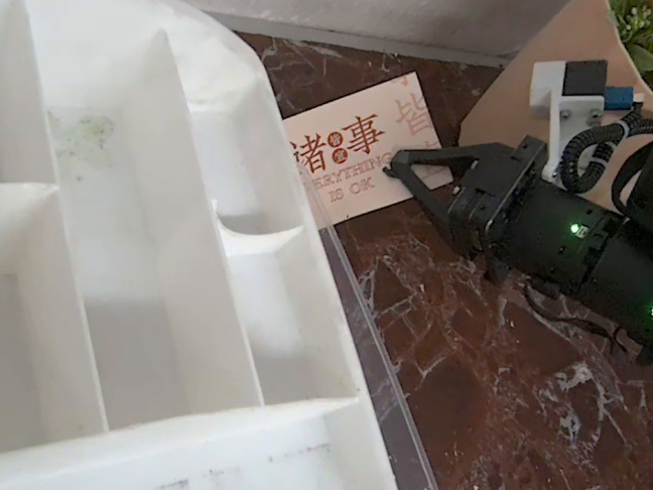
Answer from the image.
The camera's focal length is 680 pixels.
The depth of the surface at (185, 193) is 217mm.
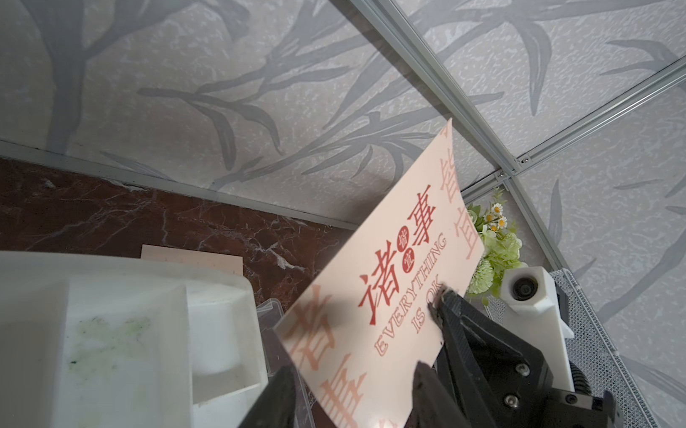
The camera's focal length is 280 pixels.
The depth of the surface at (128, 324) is 178mm.
